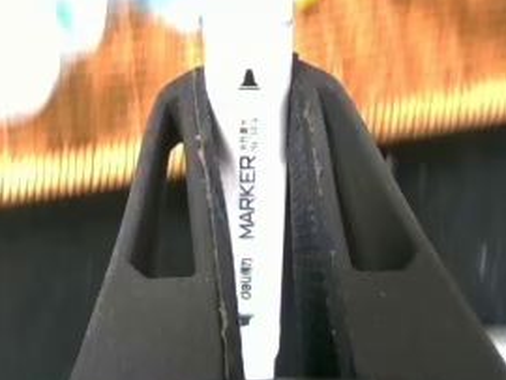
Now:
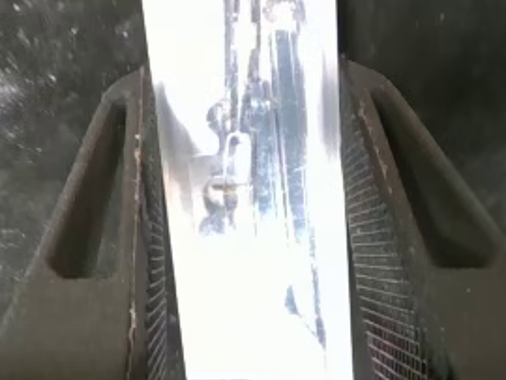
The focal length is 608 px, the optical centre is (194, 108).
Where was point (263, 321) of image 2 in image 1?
out of view
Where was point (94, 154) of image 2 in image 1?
on the gripper
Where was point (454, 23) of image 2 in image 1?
out of view
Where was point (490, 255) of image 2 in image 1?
on the gripper
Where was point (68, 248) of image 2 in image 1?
on the gripper
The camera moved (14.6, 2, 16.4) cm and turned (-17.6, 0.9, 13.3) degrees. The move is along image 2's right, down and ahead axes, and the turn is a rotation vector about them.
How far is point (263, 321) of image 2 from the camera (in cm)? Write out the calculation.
Same point in image 1: out of view, so can't triangulate
Depth ~ 12.6 cm
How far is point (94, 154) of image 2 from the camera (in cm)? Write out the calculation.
Same point in image 1: it moves with the camera, so can't triangulate
Depth ~ 9.8 cm
